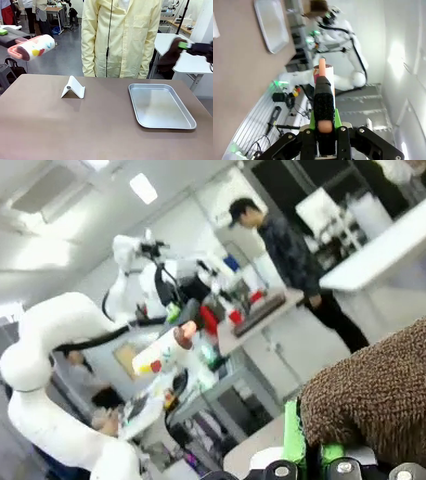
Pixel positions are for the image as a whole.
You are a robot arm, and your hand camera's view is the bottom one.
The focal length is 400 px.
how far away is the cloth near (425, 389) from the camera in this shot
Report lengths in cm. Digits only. 9.8
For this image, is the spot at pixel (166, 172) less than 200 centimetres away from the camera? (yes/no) no
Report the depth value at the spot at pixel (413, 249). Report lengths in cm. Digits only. 159.9
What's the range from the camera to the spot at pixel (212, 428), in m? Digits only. 2.355
